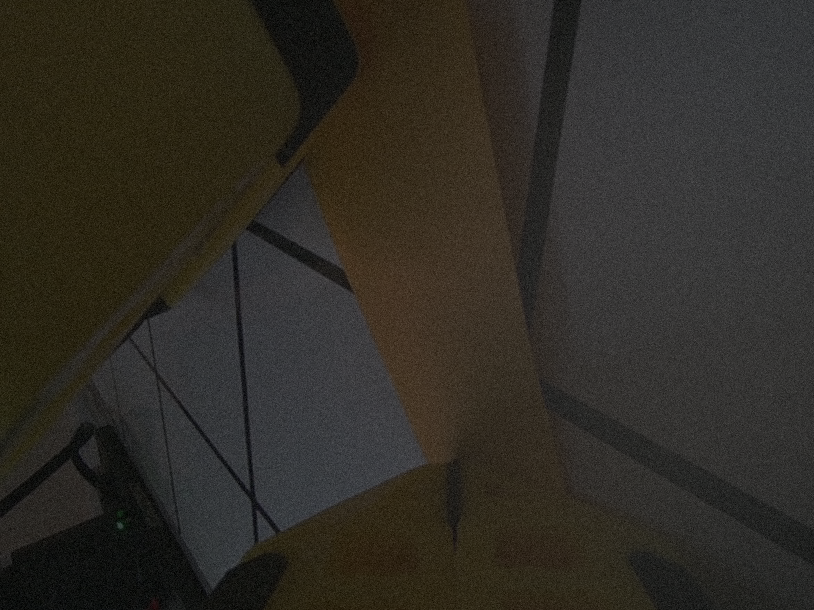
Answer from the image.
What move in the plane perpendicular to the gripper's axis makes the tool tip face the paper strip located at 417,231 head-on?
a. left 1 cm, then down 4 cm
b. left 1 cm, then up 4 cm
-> b
